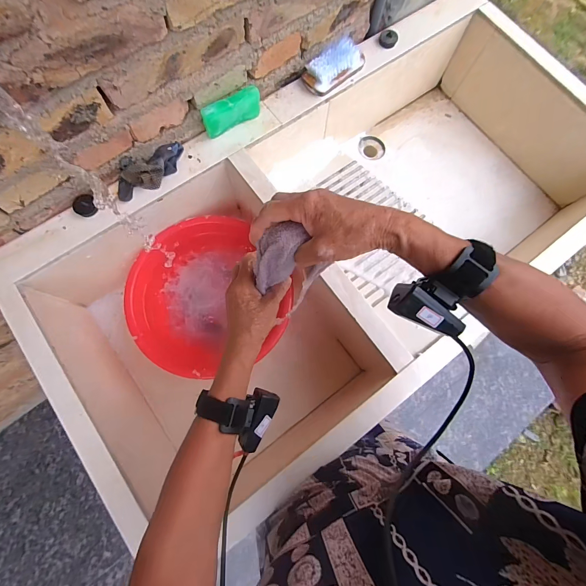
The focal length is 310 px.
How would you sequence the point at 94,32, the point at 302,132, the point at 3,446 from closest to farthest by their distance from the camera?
1. the point at 94,32
2. the point at 302,132
3. the point at 3,446

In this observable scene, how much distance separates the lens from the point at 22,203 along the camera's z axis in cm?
47.8

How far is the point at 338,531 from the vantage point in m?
0.279

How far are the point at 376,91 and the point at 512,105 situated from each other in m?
0.362

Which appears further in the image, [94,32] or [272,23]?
[272,23]

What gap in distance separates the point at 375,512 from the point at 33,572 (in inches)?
58.52

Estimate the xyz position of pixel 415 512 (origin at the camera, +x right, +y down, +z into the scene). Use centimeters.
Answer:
(10.0, 18.0, 25.5)

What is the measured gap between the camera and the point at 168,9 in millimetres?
383

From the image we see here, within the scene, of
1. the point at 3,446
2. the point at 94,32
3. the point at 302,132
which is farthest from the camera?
the point at 3,446

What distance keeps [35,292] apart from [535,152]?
1131 millimetres

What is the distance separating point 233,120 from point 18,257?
1.396 ft

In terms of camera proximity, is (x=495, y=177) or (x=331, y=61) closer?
(x=331, y=61)

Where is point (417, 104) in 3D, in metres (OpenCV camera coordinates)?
(0.340, -0.514, 0.851)

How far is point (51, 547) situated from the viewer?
1.099 m

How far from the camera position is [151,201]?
0.540 m

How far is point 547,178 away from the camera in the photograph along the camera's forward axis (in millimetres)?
778

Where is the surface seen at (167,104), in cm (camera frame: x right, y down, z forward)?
(-19.7, -29.7, 49.1)

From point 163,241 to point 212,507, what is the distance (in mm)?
470

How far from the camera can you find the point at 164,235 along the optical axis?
0.605 meters

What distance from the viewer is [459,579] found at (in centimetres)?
20.3

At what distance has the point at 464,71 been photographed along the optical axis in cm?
80.6

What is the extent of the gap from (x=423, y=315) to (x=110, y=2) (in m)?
0.476
